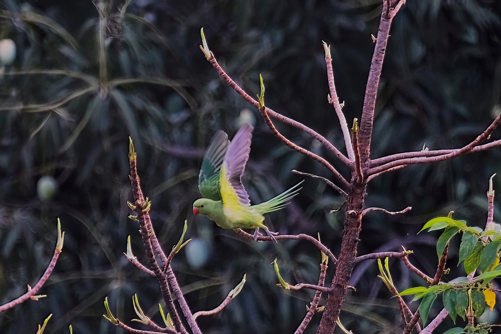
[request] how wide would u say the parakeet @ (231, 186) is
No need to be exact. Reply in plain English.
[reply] The parakeet @ (231, 186) is approximately 0.3 m in width.
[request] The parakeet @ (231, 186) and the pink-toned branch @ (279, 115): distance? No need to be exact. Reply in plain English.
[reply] The segment joining the parakeet @ (231, 186) and the pink-toned branch @ (279, 115) has a length of 0.4 m.
